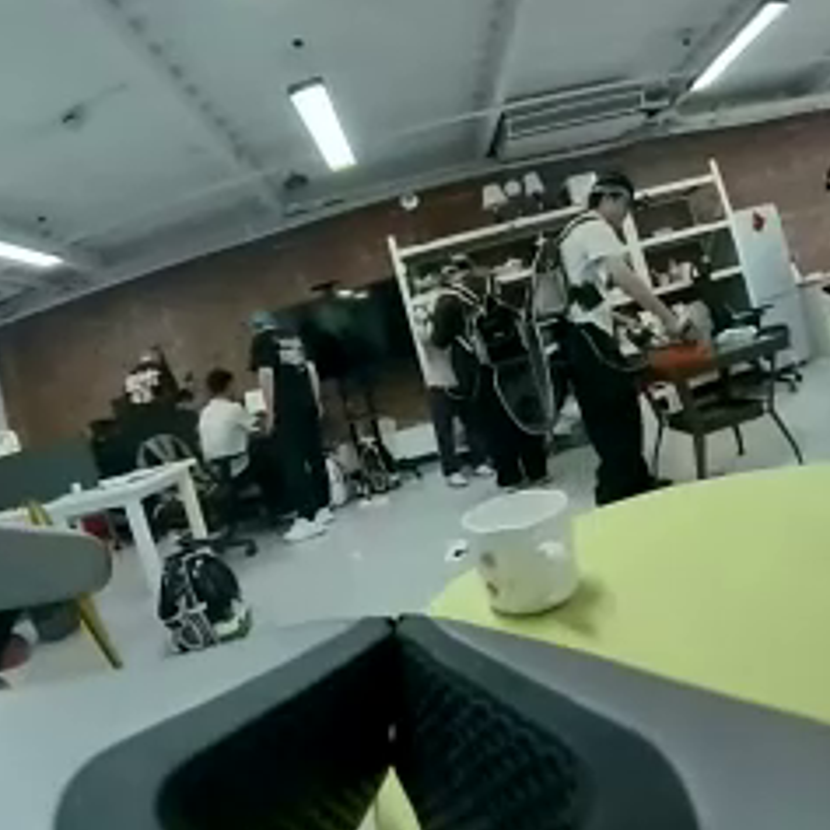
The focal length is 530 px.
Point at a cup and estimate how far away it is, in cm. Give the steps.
Position in the image: (520, 551)
Opposite edges: (471, 560), (571, 545)
Size in pixels = √((571 - 471)² + (560 - 545)²) = 101 px
Physical size ≈ 8.7 cm
Distance from the camera = focal length × physical size / size in pixels = 530 × 8.7 / 101 = 45.7 cm
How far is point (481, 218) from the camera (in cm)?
463.8
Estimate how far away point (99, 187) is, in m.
3.714
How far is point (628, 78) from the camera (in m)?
3.934
